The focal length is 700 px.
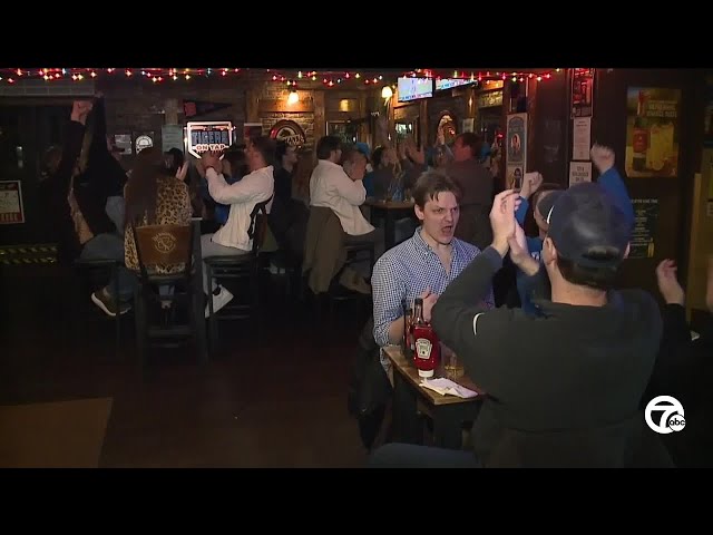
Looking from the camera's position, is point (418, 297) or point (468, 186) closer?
point (418, 297)

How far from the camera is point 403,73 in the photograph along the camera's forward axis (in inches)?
268

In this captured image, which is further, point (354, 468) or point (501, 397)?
point (354, 468)

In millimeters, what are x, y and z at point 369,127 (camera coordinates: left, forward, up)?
(-183, 10016, 1998)

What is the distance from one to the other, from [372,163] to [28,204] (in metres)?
4.55

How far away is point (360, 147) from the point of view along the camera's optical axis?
6.93 m

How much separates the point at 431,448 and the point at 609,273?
77 cm

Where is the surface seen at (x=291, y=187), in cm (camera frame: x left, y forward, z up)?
(57, 617, 70)

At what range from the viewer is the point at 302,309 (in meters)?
5.86

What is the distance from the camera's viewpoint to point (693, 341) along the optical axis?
2.06 meters

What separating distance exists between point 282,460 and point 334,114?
7.59 meters

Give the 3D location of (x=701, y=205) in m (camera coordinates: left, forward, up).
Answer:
(-2.13, 4.32, 0.38)

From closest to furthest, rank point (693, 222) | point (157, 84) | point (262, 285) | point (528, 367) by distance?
1. point (528, 367)
2. point (693, 222)
3. point (262, 285)
4. point (157, 84)

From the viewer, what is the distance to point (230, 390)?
13.2ft

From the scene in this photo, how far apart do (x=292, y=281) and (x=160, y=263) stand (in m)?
2.26

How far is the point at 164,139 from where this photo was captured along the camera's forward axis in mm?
9328

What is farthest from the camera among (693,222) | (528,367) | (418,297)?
(693,222)

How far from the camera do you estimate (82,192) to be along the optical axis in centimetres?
535

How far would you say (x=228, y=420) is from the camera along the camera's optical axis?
3611mm

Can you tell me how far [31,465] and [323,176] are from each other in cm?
297

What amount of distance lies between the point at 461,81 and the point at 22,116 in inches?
213

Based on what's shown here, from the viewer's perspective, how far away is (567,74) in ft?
15.3
